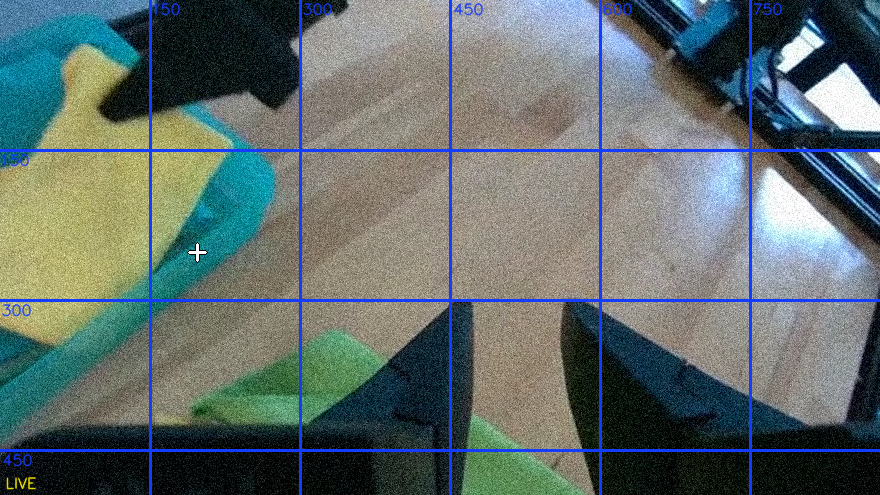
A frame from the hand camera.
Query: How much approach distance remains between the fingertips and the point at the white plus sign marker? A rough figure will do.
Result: 20 cm
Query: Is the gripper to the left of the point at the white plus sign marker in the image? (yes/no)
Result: No
